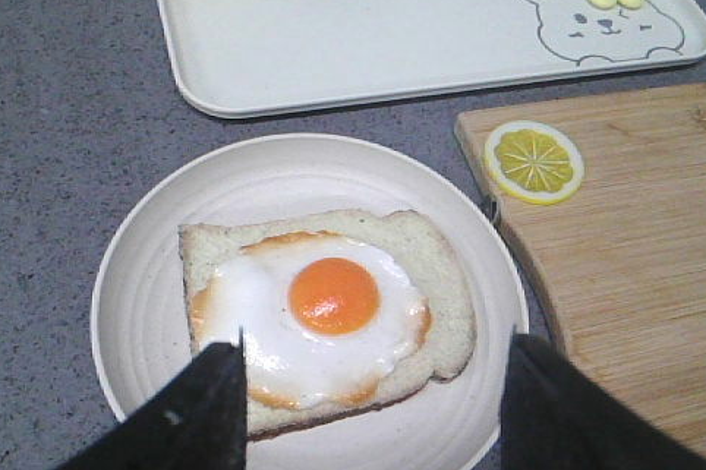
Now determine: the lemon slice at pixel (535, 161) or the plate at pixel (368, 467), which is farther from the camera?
The lemon slice, it's more distant.

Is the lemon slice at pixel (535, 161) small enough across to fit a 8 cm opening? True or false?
True.

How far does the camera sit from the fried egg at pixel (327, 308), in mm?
327 mm.

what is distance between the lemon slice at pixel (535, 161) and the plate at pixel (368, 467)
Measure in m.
It's about 0.195 m.

